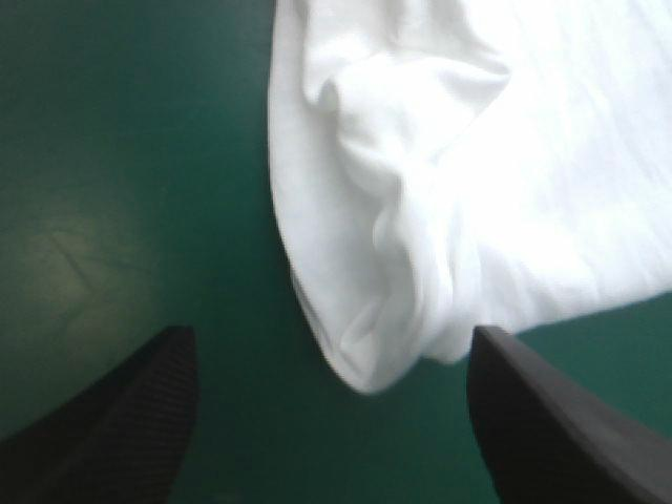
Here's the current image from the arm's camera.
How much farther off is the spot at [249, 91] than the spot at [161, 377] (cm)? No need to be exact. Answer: 5 cm
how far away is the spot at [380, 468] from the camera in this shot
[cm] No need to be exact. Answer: 16 cm
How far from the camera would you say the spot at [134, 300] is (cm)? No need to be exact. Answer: 15 cm
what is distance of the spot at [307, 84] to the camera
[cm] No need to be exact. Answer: 14 cm
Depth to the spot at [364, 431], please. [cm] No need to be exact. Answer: 16 cm
